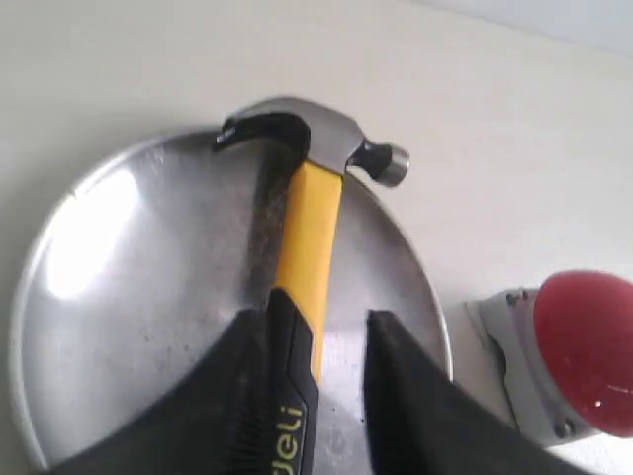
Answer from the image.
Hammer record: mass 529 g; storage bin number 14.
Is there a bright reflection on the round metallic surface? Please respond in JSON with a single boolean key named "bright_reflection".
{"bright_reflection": true}
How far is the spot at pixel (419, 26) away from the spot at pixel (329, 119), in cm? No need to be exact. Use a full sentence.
The distance of the spot at pixel (419, 26) from the spot at pixel (329, 119) is about 22 cm.
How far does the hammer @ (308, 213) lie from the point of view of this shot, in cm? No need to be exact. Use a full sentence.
Seen from the camera, the hammer @ (308, 213) lies at a depth of 22 cm.
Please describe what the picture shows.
The picture shows a claw hammer with a yellow and black handle lying across a round, grey metallic dish, beside a grey object with a rounded red top on a pale surface, with dark gripper fingers blurred at the lower edge.
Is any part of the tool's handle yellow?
Yes, part of the tool's handle is yellow.
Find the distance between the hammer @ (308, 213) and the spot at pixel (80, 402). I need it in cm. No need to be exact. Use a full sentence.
The vector from the hammer @ (308, 213) to the spot at pixel (80, 402) has a length of 12 cm.
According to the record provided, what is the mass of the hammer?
The mass of the hammer is 529 g.
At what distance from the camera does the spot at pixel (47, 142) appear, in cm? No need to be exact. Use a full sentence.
The distance from the camera to the spot at pixel (47, 142) comes out to 22 cm.
